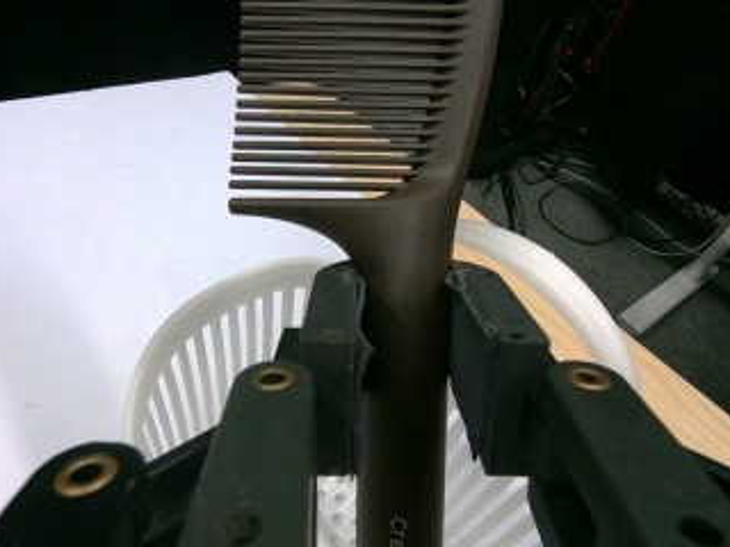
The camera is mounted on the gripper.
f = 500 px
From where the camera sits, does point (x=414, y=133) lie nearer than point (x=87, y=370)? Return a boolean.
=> True
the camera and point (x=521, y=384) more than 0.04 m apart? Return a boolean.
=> True
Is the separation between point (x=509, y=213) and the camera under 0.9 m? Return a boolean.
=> False
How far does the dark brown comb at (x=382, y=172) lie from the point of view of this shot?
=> 0.094 m
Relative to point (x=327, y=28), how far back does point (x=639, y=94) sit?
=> 1.356 m
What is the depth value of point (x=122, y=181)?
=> 0.320 m
